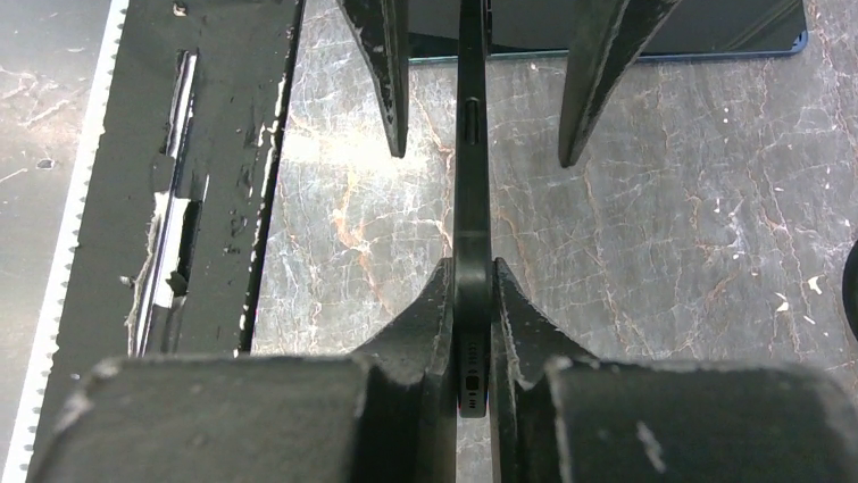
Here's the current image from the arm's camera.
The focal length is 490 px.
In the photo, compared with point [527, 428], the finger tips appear higher.
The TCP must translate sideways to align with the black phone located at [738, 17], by 0.176 m right.
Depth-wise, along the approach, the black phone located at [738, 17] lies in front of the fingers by 0.228 m.
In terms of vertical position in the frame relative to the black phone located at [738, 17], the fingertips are further down.
